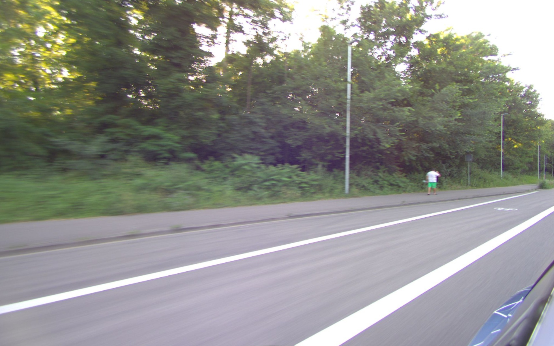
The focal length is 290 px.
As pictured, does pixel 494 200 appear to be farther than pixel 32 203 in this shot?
Yes

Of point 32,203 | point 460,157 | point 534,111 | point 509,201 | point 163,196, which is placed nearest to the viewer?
point 32,203

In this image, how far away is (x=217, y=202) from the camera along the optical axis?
37.1 feet

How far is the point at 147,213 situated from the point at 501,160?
162 ft

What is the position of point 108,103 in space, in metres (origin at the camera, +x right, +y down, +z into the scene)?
(-8.92, -3.44, 15.48)

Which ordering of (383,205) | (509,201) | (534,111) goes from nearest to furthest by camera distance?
(383,205) → (509,201) → (534,111)

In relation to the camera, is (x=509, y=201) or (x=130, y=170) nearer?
(x=130, y=170)

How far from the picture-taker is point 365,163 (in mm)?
19920

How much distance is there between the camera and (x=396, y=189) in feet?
61.4

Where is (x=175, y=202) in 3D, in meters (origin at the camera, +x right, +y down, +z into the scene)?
(-3.48, 1.13, 10.14)

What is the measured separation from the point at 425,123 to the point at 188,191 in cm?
1496

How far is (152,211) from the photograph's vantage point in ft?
31.6

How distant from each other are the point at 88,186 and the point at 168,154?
6044mm

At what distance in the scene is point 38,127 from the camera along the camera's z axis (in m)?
16.2

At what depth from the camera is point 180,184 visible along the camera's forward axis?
10710mm

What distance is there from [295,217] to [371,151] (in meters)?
11.3

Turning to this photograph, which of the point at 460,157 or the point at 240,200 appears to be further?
the point at 460,157

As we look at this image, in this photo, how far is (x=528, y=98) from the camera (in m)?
39.5

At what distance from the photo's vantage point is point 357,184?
17.9m

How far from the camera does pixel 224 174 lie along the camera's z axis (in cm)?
1449

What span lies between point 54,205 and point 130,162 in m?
4.37

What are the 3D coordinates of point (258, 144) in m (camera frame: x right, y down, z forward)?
(-0.78, -1.36, 15.81)

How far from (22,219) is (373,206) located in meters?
12.0
